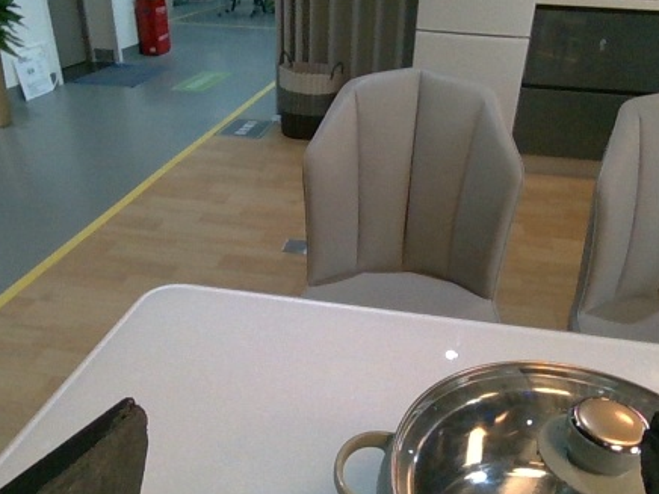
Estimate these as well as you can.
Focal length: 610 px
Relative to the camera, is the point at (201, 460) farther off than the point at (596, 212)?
No
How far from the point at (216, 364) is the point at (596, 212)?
Approximately 94.3 centimetres.
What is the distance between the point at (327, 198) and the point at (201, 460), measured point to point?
The distance is about 88.5 centimetres.
